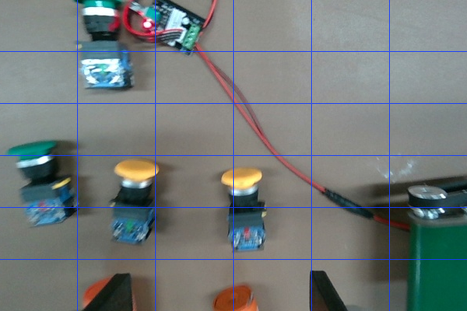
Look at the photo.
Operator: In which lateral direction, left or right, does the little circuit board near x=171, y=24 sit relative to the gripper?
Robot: left
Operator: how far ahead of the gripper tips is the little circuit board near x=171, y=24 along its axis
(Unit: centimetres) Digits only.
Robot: 11.8
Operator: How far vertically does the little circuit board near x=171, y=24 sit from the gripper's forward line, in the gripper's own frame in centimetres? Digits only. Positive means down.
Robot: -17.8
